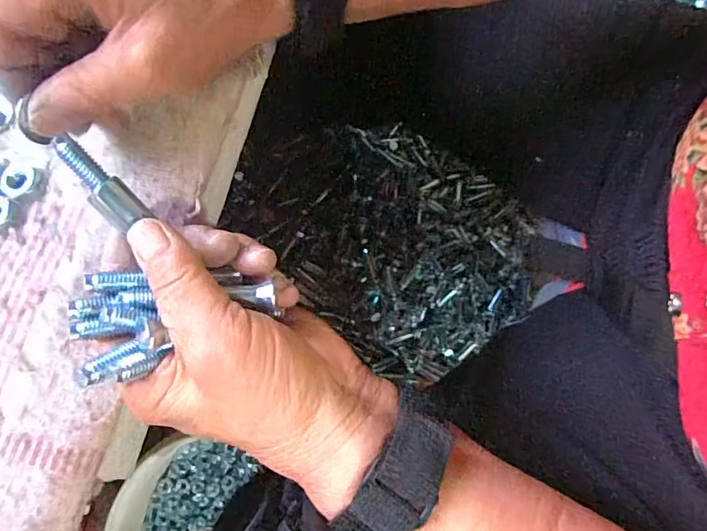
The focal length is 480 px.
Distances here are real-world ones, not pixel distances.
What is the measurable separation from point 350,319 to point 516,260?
0.253 metres

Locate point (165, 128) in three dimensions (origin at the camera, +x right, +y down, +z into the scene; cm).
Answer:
(-9.0, -6.5, 22.6)

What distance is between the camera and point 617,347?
12.06 inches

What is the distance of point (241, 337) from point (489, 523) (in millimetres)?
112

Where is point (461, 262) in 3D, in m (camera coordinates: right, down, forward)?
(0.143, -0.004, 0.654)

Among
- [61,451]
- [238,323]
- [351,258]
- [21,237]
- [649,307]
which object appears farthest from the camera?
[351,258]

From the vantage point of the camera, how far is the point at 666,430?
27.4 cm

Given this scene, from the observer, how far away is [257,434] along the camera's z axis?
167mm

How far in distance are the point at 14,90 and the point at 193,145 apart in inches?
2.94

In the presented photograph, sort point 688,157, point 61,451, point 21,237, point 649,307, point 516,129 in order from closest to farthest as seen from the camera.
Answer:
point 61,451, point 21,237, point 688,157, point 649,307, point 516,129

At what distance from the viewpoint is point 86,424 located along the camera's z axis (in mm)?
191

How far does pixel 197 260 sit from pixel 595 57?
2.128 feet

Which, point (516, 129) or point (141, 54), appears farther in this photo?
point (516, 129)

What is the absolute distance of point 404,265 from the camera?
0.615 meters

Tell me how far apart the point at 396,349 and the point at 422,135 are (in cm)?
31.9

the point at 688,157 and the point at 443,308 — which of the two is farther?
the point at 443,308

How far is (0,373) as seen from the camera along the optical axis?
19.0 cm

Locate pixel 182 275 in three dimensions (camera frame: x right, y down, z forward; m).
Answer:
(-0.059, 0.003, 0.165)

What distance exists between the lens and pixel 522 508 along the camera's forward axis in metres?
0.185

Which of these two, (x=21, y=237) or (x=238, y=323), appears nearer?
(x=238, y=323)

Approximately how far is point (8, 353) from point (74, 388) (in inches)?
1.22

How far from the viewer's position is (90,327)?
17.4 cm

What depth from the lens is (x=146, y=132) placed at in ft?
0.734
